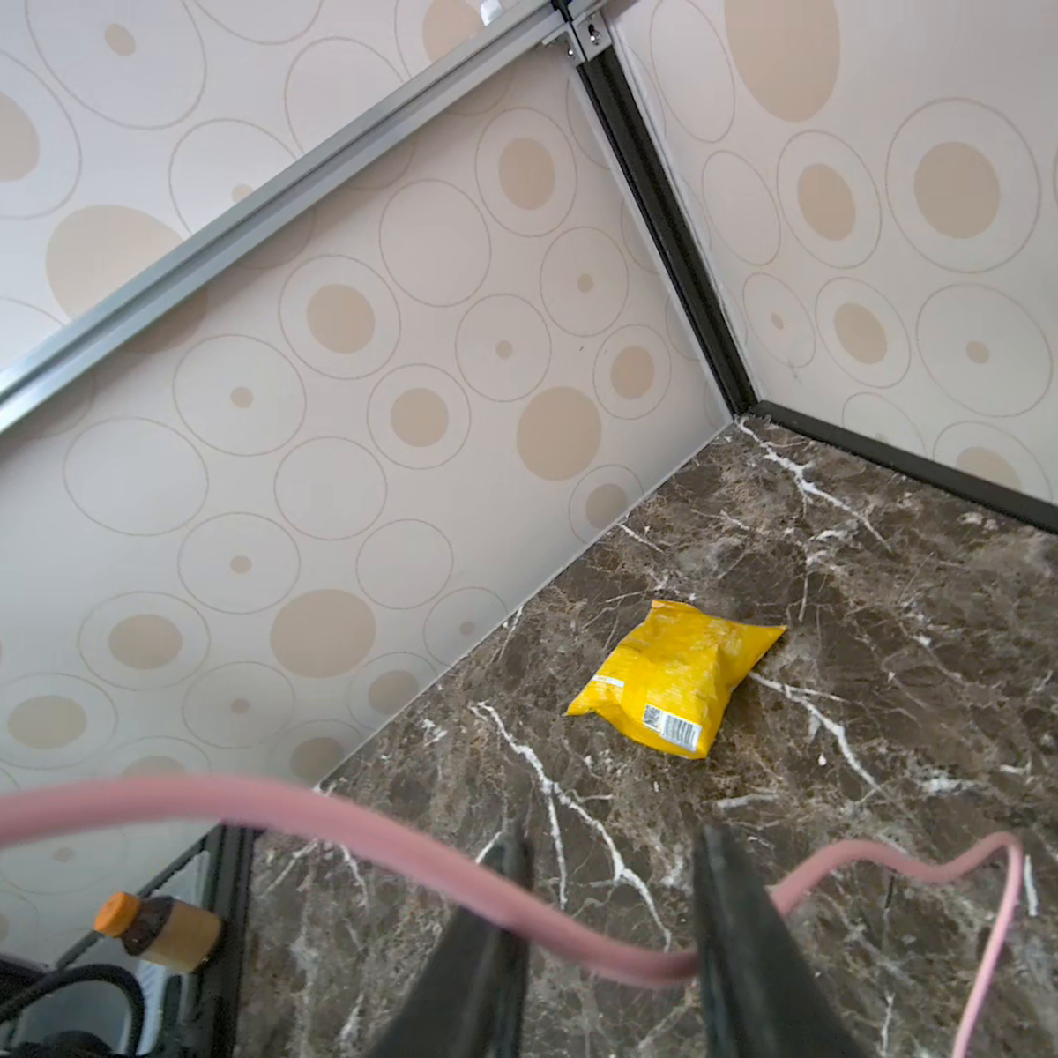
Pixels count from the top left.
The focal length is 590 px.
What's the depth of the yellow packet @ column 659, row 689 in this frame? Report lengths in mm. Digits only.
421
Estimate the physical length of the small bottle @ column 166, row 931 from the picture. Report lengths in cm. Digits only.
9.7
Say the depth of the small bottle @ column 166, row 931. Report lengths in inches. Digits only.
20.2
